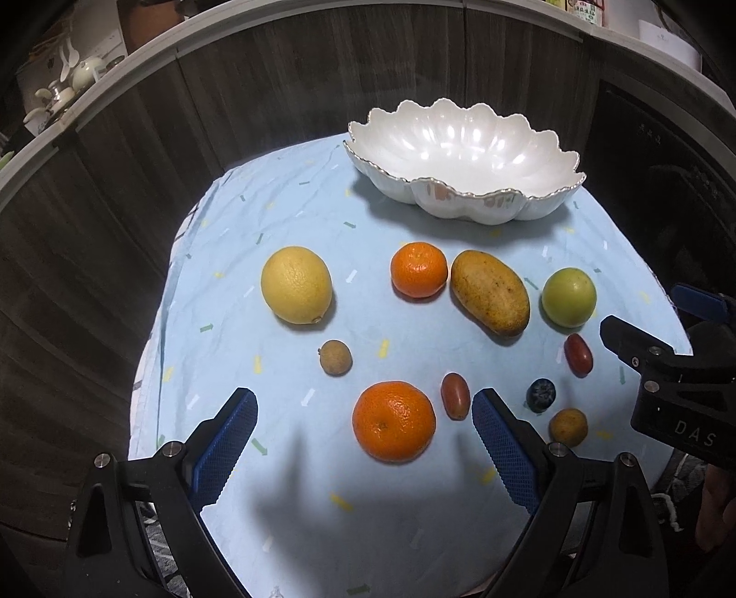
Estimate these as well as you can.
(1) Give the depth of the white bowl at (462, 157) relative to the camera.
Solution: 33.9cm
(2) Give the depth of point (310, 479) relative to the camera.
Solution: 15.4cm
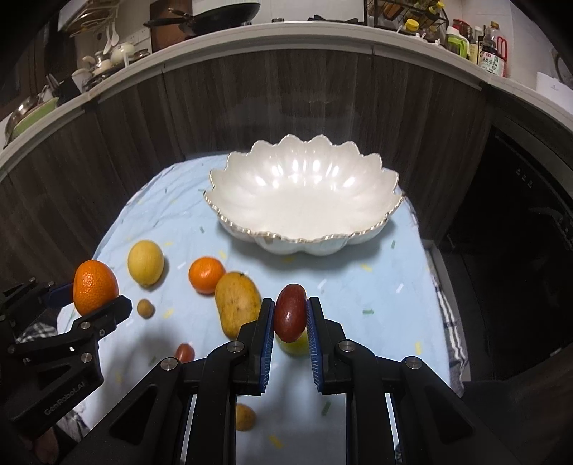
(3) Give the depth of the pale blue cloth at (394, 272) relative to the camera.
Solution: 25.3cm
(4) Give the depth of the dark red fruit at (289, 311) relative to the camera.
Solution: 10.7cm
